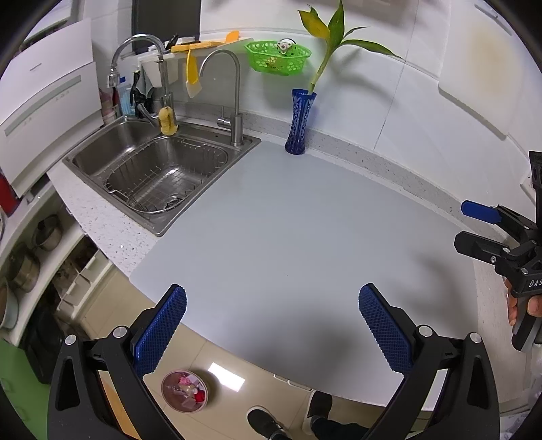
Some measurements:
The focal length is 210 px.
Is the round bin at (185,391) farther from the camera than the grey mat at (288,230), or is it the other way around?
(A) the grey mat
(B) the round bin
(B) the round bin
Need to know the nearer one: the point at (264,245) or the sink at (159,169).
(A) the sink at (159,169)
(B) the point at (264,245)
(B) the point at (264,245)
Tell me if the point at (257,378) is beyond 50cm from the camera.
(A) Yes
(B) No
(A) Yes
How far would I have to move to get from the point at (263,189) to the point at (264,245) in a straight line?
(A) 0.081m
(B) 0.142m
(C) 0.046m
(B) 0.142m
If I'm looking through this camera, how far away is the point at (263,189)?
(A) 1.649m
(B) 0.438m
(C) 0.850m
(B) 0.438m
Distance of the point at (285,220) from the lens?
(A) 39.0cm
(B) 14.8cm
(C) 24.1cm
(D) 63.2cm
(A) 39.0cm
